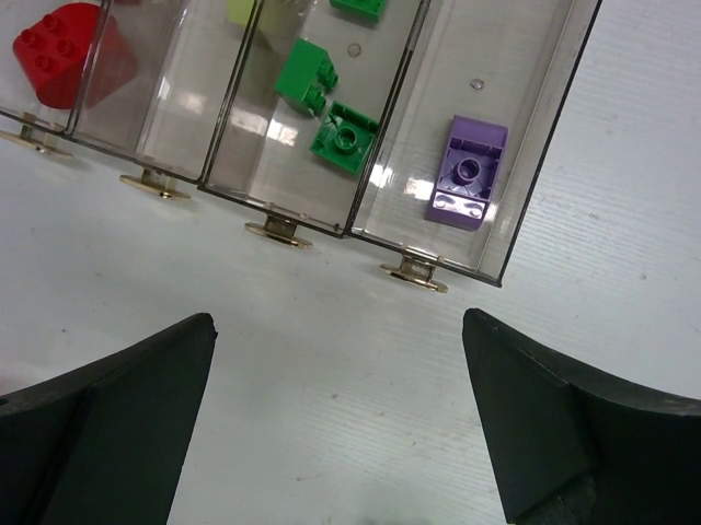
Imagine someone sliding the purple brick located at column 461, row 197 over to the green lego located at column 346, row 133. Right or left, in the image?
Left.

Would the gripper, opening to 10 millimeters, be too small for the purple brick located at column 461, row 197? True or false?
True.

